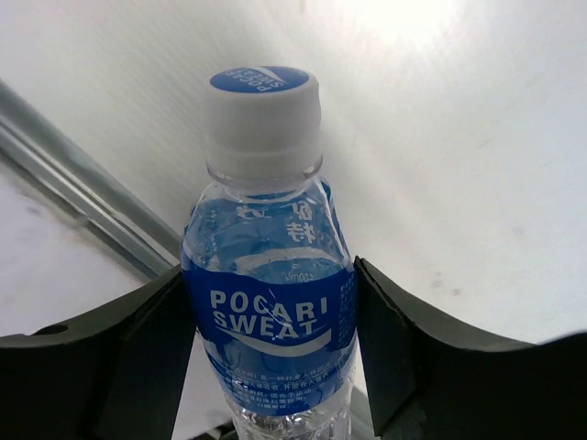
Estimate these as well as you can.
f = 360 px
**Question:** How far is the blue-label bottle located at (265, 339) to the point at (378, 369), in m? Number only.
**Answer:** 0.034

**Question:** Which is further off, the point at (127, 193) or the blue-label bottle located at (265, 339)?
**Answer:** point at (127, 193)

**Question:** How far from the camera would you say the point at (397, 138) is, in m? Number only.
**Answer:** 0.185

**Question:** Is the point at (378, 369) less than 0.045 m out from the lens? Answer yes or no.
**Answer:** no

**Question:** The point at (218, 369) — depth, in m? Number only.
**Answer:** 0.126

**Question:** I need to know if the point at (221, 50) is closer than 0.34 m to the camera. Answer yes or no.
**Answer:** yes

